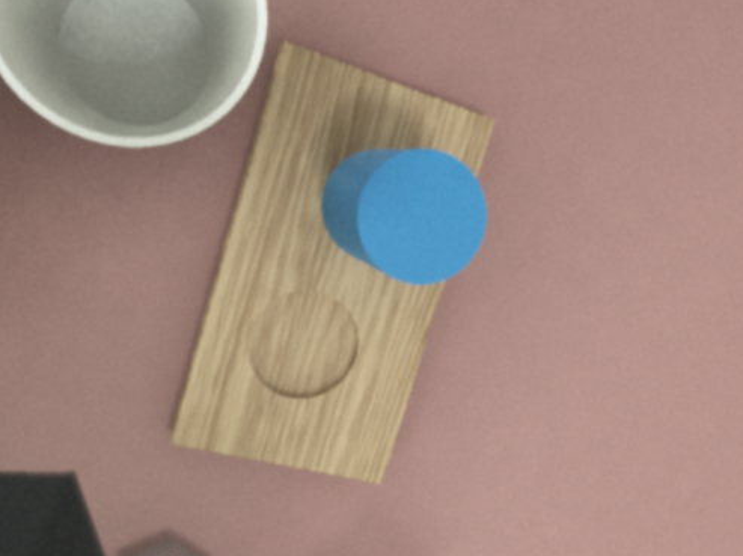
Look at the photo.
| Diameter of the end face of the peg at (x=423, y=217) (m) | 0.039 m |
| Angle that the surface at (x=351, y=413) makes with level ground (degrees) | 0 deg |
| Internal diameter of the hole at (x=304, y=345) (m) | 0.039 m |
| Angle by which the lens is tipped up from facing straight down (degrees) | 16 deg |
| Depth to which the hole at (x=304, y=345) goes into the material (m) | 0.004 m |
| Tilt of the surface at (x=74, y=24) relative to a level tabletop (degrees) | 0 deg |
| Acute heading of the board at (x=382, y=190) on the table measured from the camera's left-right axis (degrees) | 73 deg |
